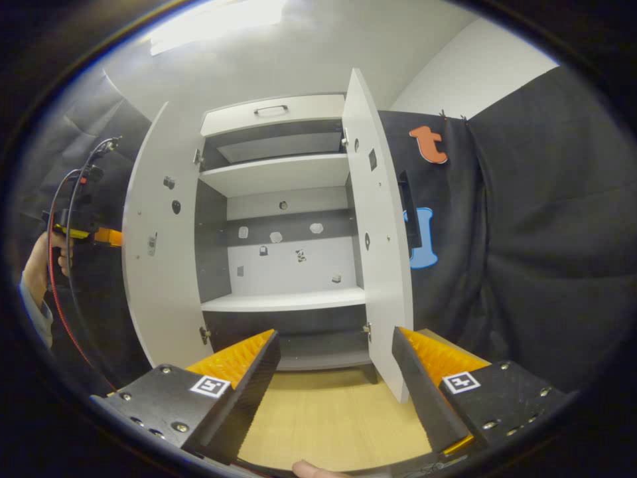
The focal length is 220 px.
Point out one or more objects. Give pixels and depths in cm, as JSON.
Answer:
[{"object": "dark handle", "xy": [271, 108], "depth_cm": 60.2}, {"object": "white shoe cabinet", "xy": [280, 175], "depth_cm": 65.3}]

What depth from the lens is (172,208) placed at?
436mm

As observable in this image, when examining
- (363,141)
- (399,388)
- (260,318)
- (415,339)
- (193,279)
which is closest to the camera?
(415,339)

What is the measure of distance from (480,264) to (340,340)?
816 mm

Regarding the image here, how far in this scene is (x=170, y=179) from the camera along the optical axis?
0.422 metres

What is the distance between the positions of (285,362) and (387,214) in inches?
23.12

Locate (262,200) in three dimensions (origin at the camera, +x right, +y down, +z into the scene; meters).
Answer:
(-0.227, -0.177, 0.823)

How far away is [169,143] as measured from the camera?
0.389 m

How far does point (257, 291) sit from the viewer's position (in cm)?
79.6

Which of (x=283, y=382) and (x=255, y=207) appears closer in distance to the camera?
(x=283, y=382)

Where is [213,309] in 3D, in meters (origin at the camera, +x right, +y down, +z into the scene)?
(-0.303, 0.225, 0.525)

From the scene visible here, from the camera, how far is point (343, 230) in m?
0.808

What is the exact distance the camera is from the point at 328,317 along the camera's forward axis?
792 millimetres

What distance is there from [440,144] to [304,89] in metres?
1.829

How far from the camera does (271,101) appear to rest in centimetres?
61.1

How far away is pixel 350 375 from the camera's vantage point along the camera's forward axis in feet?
1.890

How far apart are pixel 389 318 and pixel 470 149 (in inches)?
47.88

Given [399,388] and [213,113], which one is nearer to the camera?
[399,388]
